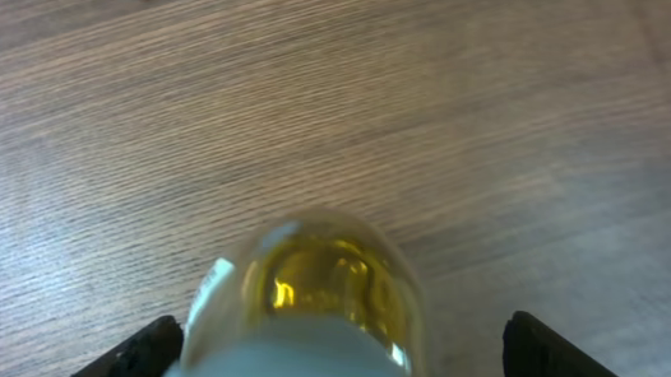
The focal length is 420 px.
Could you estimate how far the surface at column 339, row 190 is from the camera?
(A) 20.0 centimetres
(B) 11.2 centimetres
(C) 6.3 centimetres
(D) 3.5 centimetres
(A)
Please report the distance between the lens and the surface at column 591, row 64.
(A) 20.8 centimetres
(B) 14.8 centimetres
(A)
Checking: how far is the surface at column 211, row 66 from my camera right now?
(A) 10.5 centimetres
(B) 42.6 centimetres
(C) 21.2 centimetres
(C)
